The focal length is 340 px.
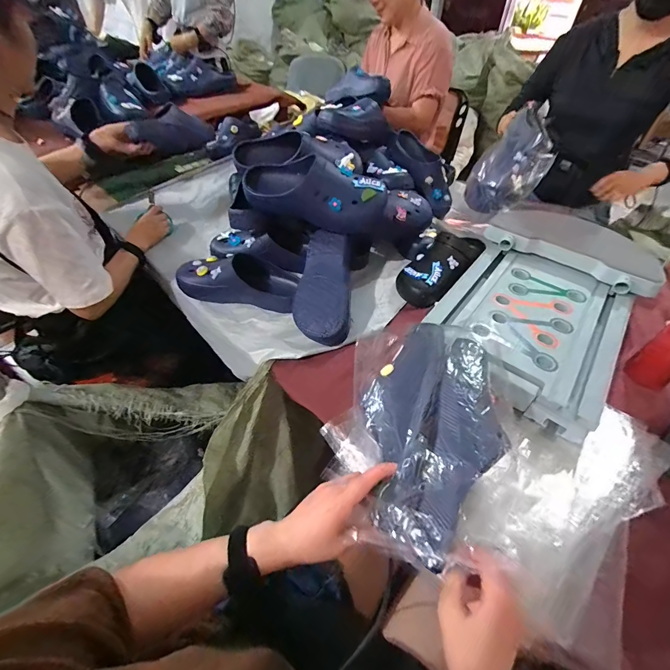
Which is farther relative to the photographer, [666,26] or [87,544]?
[666,26]

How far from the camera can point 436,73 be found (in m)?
1.339

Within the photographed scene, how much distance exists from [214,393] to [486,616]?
0.720 meters

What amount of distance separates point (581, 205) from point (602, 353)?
92.5cm

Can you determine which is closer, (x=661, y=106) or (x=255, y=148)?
(x=255, y=148)

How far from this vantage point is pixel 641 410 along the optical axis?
0.576m

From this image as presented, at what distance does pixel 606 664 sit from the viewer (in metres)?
0.358

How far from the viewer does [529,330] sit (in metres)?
0.607

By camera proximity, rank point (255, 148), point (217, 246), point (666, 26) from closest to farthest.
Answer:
point (255, 148) < point (217, 246) < point (666, 26)

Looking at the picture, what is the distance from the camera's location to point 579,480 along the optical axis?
1.571 feet

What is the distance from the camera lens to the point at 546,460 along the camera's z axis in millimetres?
499

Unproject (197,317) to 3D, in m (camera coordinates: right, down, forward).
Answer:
(-0.311, -0.039, 0.760)

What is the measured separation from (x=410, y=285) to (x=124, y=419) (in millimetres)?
680

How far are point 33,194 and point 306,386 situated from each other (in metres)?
0.555

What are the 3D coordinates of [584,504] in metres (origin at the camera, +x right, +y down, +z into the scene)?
(0.336, 0.228, 0.452)

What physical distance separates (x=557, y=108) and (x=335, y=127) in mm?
832

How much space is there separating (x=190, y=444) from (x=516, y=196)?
106.2cm

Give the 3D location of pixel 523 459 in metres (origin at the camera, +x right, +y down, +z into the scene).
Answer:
(0.279, 0.185, 0.497)

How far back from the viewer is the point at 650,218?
1.129 meters

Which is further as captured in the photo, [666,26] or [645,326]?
[666,26]

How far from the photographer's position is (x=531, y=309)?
65.1 centimetres

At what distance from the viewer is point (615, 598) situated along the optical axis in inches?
15.36

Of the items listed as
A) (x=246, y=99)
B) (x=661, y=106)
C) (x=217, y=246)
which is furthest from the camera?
(x=246, y=99)
